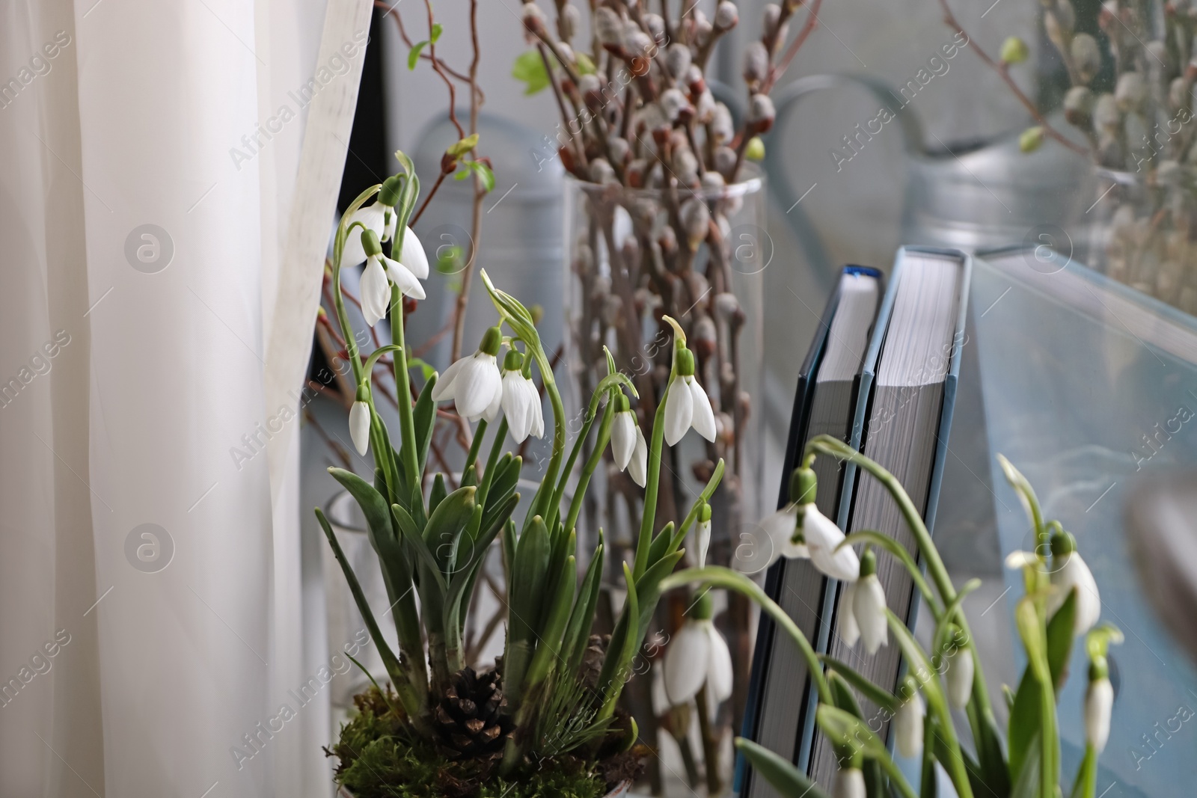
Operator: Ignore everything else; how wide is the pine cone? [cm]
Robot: 3.2 cm
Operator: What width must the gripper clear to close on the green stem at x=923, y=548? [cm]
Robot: 0.5 cm
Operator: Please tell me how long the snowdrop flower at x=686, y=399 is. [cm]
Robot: 3.9 cm
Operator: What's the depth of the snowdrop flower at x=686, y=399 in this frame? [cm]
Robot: 41.7 cm
